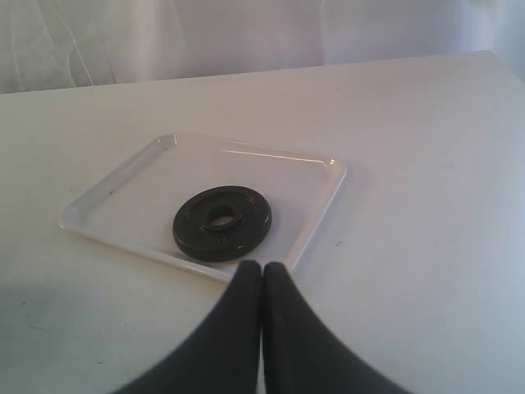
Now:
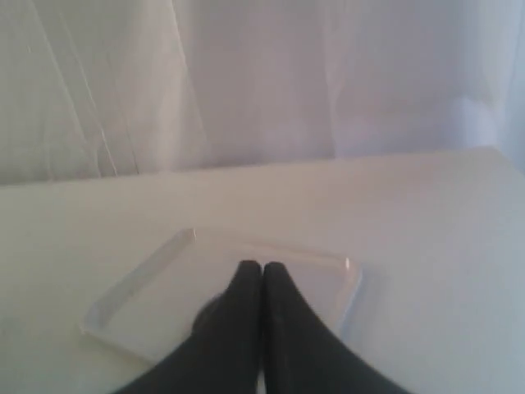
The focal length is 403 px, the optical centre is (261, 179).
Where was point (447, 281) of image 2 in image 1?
[431, 176]
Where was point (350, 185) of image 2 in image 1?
[338, 90]
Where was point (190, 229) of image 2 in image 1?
[171, 134]
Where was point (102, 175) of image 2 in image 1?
[77, 84]
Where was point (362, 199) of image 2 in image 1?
[350, 103]
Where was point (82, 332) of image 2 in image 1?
[61, 229]
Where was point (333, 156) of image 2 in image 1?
[321, 63]
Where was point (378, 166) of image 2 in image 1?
[368, 71]
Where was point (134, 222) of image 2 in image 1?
[111, 128]
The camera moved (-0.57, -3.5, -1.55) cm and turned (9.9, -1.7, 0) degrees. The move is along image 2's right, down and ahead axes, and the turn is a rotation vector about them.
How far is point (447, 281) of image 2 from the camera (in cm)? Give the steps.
In image 1: (431, 176)
Lens distortion: small
With the camera's turn undone = (431, 176) rotated by (-9.9, 1.7, 0) degrees = (448, 247)
Parallax in y = 247 - 281 = -34 px
Pixels from centre = 247 - 179 = 68 px
Depth = (focal length * move down - pixels from centre * move ahead) / parallax = (403 * (-3.5) - 68 * (-1.55)) / (-34) = (-1410.5 - (-105.4)) / (-34) = -1305.1 / (-34) = 38.4 cm
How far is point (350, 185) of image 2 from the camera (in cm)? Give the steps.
In image 1: (338, 90)
Lens distortion: small
With the camera's turn undone = (338, 90) rotated by (-9.9, 1.7, 0) degrees = (349, 161)
Parallax in y = 161 - 185 = -24 px
Pixels from centre = 161 - 179 = -18 px
Depth = (focal length * move down - pixels from centre * move ahead) / parallax = (403 * (-3.5) - (-18) * (-1.55)) / (-24) = (-1410.5 - 27.9) / (-24) = -1438.4 / (-24) = 59.9 cm
